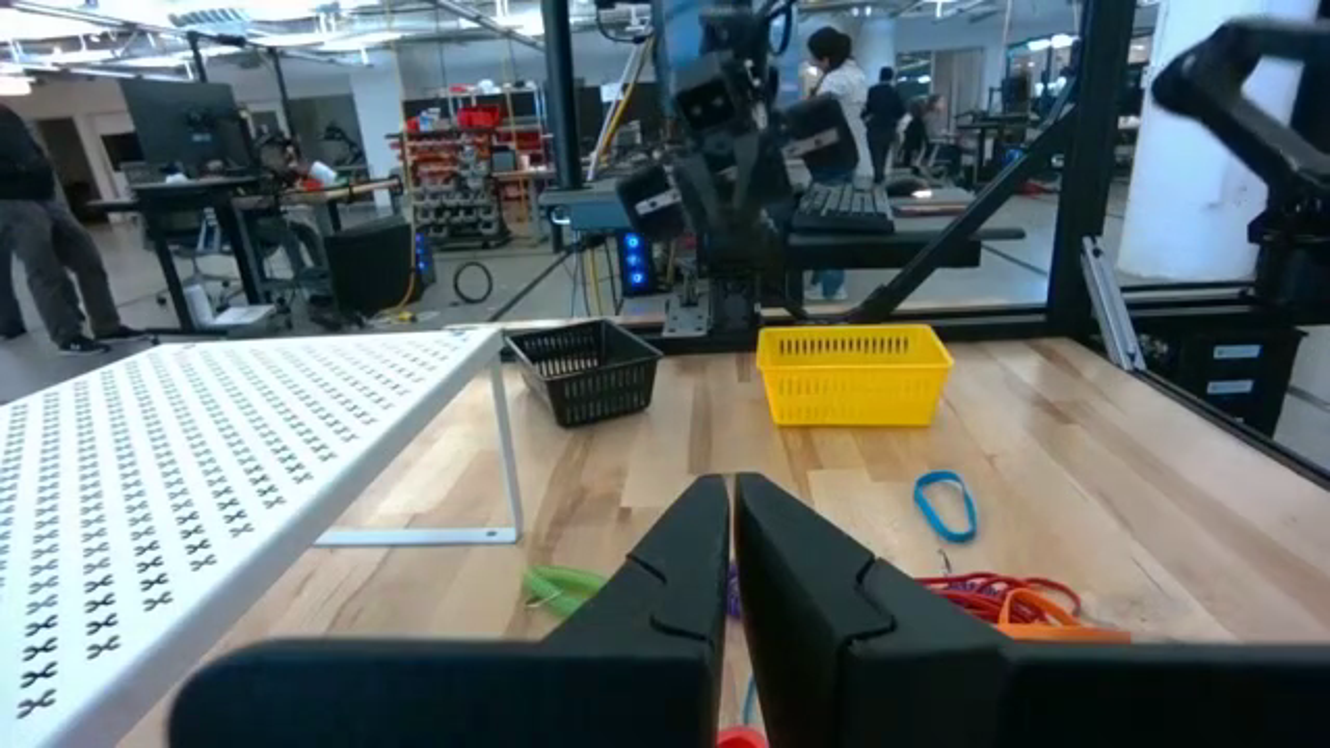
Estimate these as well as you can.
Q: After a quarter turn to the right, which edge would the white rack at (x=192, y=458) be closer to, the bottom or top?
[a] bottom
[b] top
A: b
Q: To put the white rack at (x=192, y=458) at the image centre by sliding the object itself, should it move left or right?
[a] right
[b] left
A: a
